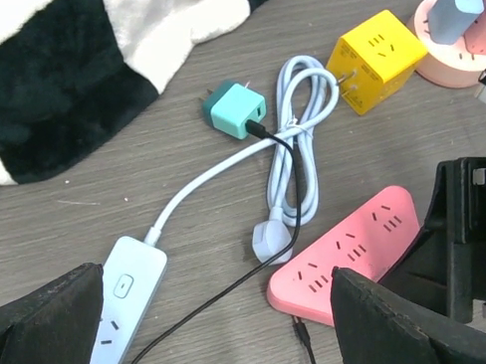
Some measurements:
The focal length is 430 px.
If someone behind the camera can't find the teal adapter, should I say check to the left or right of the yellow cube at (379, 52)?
left
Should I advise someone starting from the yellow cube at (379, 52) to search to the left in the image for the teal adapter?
yes
